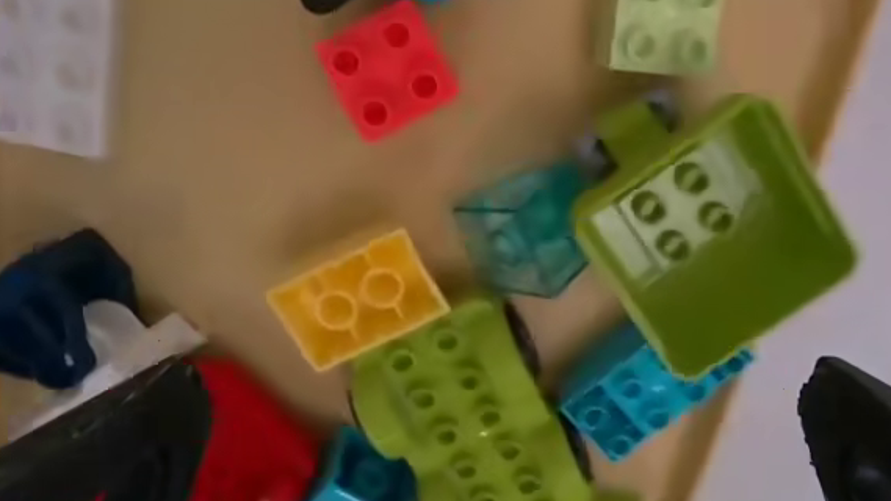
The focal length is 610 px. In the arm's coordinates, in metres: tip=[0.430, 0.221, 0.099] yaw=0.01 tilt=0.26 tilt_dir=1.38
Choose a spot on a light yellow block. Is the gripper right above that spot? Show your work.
Light yellow block: pixel (360, 301)
Going straight down, the gripper lands at: (482, 210)
Error right in the image ≈ -0.039 m
Error up in the image ≈ -0.026 m
Image right, in the arm's axes = (cos(yaw), sin(yaw)) = (cos(0.01), sin(0.01)) = (1.000, 0.010)
Image up, in the arm's axes = (-sin(yaw), cos(yaw)) = (-0.010, 1.000)
Move = error right * image right + error up * image up = -0.039 * (1.000, 0.010) + (-0.026) * (-0.010, 1.000) = (-0.039, -0.026) m
Target = tip + move = (0.430, 0.221) + (-0.039, -0.026) = (0.391, 0.195) m
Distance to move = sqrt((-0.039)^2 + (-0.026)^2) = 0.047 m
Lined up (within 0.02 m)? 0.047 >= 0.02, so no
